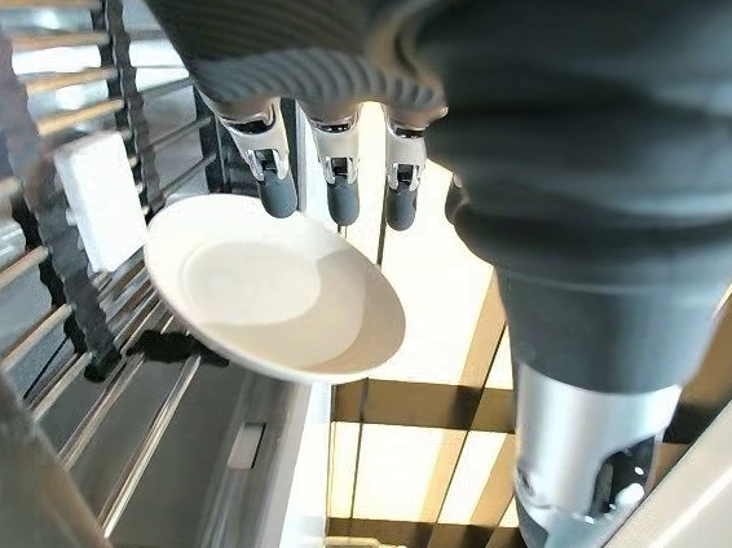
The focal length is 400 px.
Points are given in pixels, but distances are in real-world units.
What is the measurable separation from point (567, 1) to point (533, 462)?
72mm

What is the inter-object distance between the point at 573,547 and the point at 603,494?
0.016 meters

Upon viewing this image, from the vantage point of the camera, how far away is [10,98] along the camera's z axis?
7.52 inches

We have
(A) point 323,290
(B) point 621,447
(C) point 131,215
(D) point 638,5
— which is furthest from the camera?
(A) point 323,290

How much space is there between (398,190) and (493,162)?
0.130m

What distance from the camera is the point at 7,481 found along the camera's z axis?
0.369 ft

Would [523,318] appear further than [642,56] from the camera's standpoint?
Yes

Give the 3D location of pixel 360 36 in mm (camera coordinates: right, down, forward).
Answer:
(-1, -38, 68)

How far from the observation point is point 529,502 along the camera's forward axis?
0.077 m

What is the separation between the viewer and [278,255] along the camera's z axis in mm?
408

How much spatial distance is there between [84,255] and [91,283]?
0.019m

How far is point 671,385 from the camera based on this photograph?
6.0cm

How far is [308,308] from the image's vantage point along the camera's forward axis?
37.8 centimetres

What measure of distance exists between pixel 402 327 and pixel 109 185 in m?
0.243

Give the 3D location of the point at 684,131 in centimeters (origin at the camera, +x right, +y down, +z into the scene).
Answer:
(3.5, -1.6, 4.5)

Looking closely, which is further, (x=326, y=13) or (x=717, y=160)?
(x=326, y=13)

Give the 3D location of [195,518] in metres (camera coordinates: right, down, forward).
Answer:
(-0.141, 0.203, 0.326)

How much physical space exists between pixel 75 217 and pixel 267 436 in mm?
262

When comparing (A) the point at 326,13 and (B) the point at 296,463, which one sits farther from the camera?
(B) the point at 296,463

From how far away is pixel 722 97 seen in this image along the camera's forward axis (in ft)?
0.144

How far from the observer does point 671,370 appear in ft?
0.192

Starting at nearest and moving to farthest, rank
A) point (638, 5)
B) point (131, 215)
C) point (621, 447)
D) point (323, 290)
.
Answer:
point (638, 5)
point (621, 447)
point (131, 215)
point (323, 290)

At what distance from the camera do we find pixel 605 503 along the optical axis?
0.069 meters
